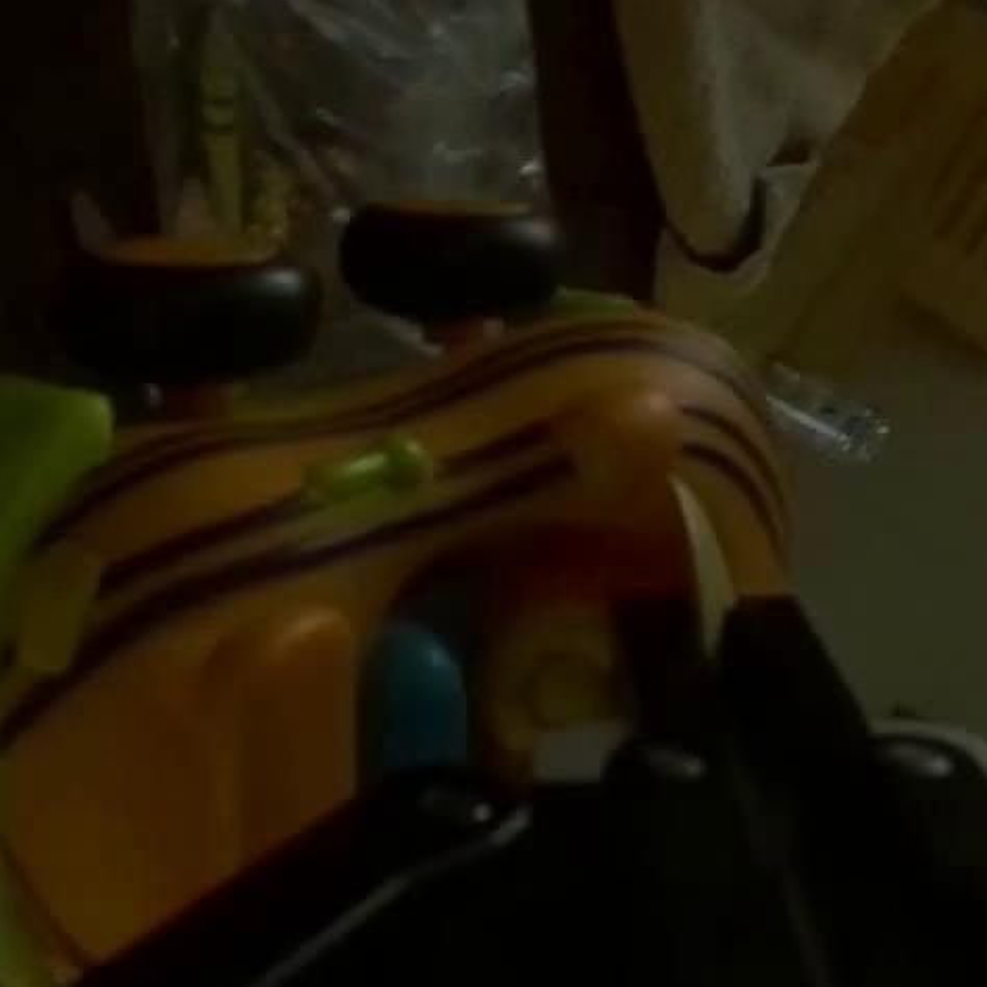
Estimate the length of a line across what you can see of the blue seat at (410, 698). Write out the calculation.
Physical size ≈ 1.0 cm
Opposite edges: (360, 702), (466, 694)
Size in the image = √((466 − 360)² + (702 − 694)²) = 106 px
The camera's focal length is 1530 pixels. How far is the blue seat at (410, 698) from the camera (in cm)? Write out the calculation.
Distance from the camera = focal length × physical size ÷ size in the image = 1530 × 1.0 ÷ 106 = 14.4 cm
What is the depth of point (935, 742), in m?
0.131
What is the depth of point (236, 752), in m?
0.145
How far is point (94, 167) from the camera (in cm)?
31.6
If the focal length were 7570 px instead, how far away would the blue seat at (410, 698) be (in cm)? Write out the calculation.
Distance from the camera = focal length × physical size ÷ size in the image = 7570 × 1.0 ÷ 106 = 71.4 cm
